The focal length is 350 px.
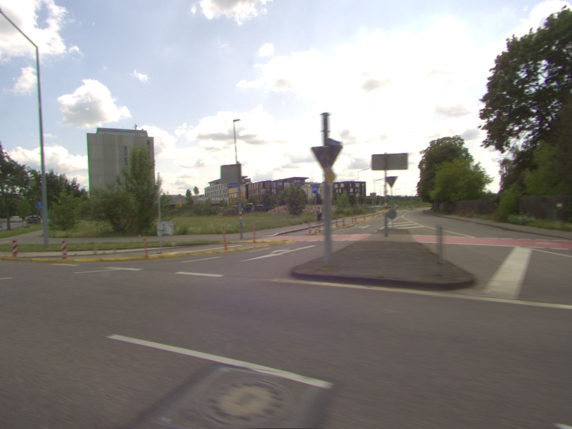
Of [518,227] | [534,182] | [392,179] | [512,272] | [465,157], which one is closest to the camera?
[512,272]

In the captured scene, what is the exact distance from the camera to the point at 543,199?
24591 millimetres

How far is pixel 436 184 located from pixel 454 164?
3819mm

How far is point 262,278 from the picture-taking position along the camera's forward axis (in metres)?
8.31

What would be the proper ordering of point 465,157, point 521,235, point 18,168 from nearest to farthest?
point 521,235, point 18,168, point 465,157

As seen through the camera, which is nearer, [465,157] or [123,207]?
[123,207]

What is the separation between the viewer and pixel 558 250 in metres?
12.9

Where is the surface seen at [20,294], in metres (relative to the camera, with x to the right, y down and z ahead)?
(-5.30, 1.52, 6.91)

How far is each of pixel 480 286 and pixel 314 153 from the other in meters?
4.63

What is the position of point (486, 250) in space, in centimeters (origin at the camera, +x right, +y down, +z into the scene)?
(719, 126, 1271)

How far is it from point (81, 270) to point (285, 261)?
598cm

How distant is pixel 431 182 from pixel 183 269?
59701mm

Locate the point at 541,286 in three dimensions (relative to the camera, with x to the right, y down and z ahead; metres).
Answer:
(5.07, 1.37, 7.01)

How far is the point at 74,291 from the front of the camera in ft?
23.2

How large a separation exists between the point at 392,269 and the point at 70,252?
44.8ft

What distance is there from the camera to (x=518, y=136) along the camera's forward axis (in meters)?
44.3

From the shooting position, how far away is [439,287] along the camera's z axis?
667 centimetres

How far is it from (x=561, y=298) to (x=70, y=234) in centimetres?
2810

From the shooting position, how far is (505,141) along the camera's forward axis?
3786 cm

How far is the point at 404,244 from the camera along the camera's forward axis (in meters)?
13.6

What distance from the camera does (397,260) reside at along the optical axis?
9.45 metres

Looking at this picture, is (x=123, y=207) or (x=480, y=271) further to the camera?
(x=123, y=207)

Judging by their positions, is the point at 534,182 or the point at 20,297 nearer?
the point at 20,297
